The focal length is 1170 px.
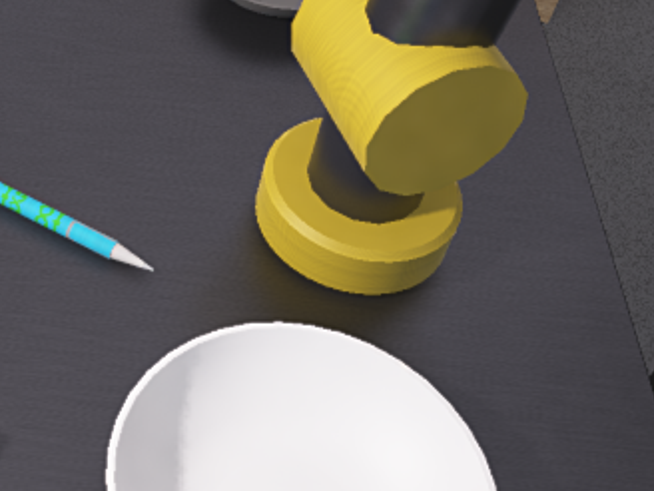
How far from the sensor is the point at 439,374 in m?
0.620

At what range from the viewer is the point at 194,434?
54.7 centimetres

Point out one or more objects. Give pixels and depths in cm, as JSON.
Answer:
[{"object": "pen", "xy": [44, 214], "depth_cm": 61.6}]

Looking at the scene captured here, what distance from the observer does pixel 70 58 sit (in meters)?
0.717

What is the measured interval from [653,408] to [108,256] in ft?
0.955

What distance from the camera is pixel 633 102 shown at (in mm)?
2006

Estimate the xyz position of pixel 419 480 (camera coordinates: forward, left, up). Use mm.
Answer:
(555, -41, -107)

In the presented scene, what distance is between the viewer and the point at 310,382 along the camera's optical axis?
57.1 cm

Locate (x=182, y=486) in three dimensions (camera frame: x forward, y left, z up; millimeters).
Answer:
(534, 66, -110)

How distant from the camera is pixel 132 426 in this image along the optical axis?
51.6cm

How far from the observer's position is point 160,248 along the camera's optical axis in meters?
0.632

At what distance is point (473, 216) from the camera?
702 millimetres
